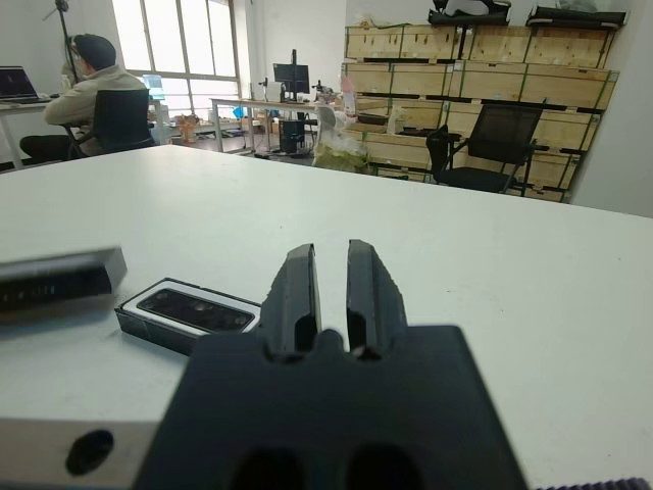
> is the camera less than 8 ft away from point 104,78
yes
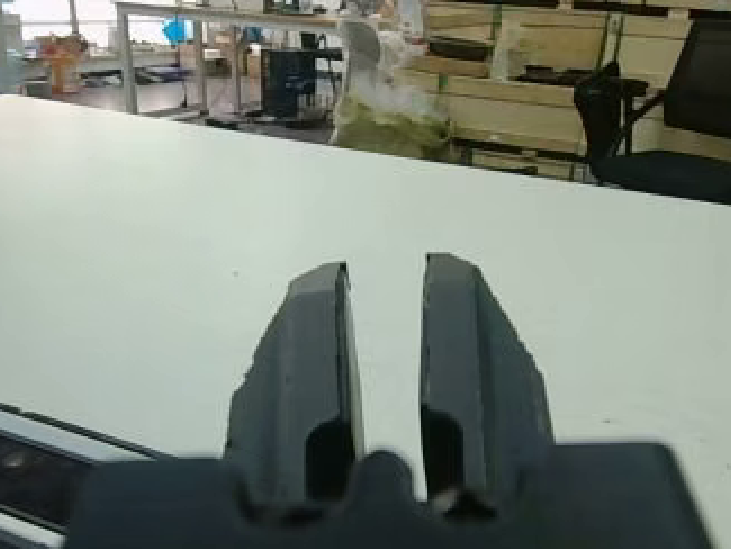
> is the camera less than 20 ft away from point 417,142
yes
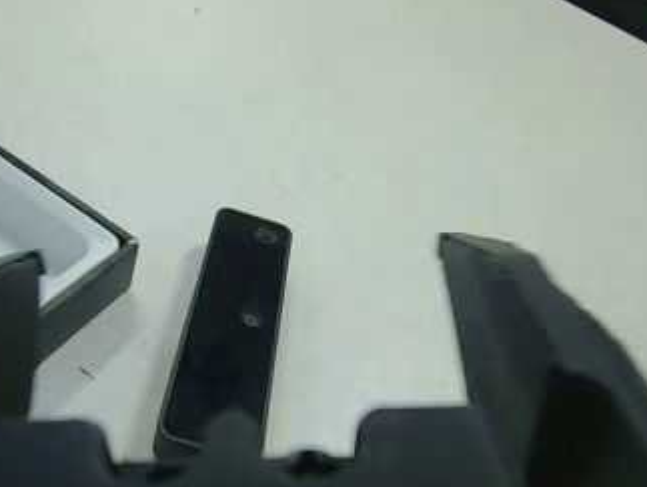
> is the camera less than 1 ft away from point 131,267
yes
